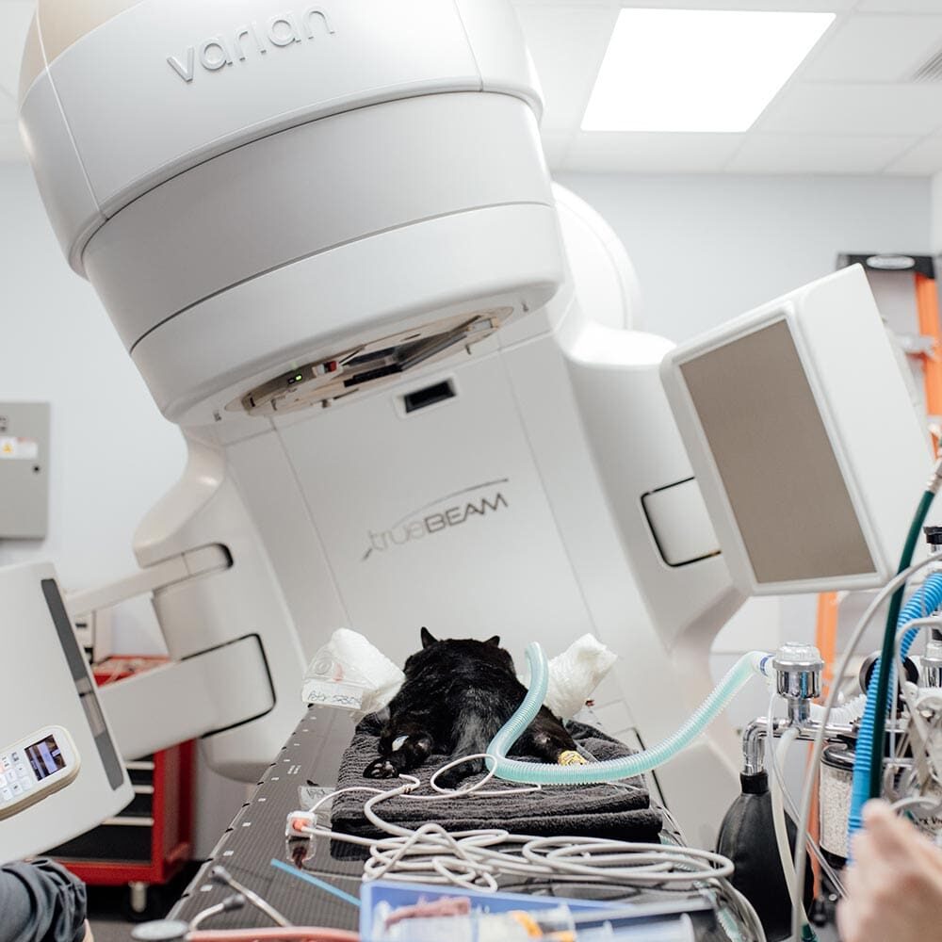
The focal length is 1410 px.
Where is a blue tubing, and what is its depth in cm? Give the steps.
Location: (609, 766)
Endpoints: (485, 760), (765, 670)
Size in the image = √((765 - 485)² + (760 - 670)²) = 294 px
Physical size ≈ 37.5 cm
Distance from the camera = focal length · physical size / size in the image = 1410 · 37.5 / 294 = 179.8 cm
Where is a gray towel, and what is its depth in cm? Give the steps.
Location: (504, 811)
Endpoints: (337, 786), (659, 814)
Size in the image = √((659 - 337)² + (814 - 786)²) = 323 px
Physical size ≈ 38.8 cm
Distance from the camera = focal length · physical size / size in the image = 1410 · 38.8 / 323 = 169.4 cm
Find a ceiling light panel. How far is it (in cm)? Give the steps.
Location: (697, 69)
Endpoints: (592, 95), (833, 20)
Size in the image = √((833 - 592)² + (95 - 20)²) = 252 px
Physical size ≈ 79.8 cm
Distance from the camera = focal length · physical size / size in the image = 1410 · 79.8 / 252 = 446.5 cm
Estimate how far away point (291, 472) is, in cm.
257.8
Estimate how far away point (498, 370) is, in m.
2.513
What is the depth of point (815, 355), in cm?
195.8
